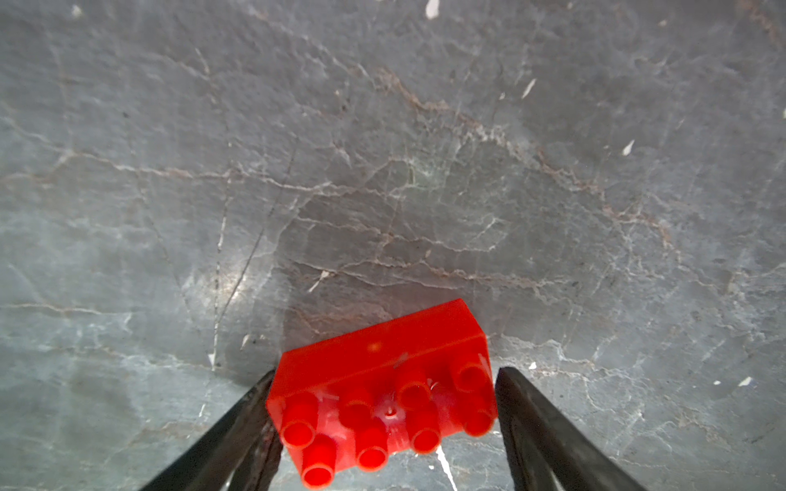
(1) What three-part shift, in the hand's frame, reaches the red lego brick located at (379, 353)?
Solution: Left by 0.2 in, up by 1.0 in, back by 0.2 in
